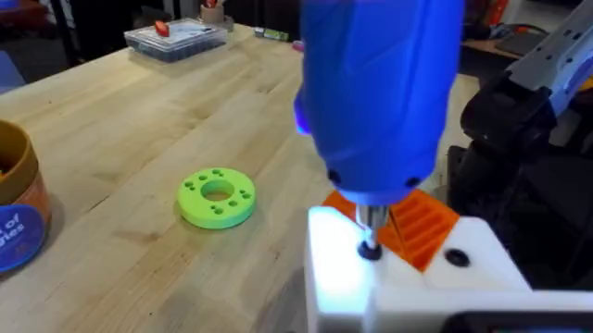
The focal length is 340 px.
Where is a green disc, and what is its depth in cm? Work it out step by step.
Pixel: (217, 191)
Endpoints: (177, 198), (255, 198)
Apparent size = 255 − 177 = 78 px
Real size ≈ 8.5 cm
Distance from the camera = focal length × real size / apparent size = 340 × 8.5 / 78 = 37.1 cm
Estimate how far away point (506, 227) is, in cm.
40.6
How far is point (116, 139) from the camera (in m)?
0.48
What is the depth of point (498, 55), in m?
1.60
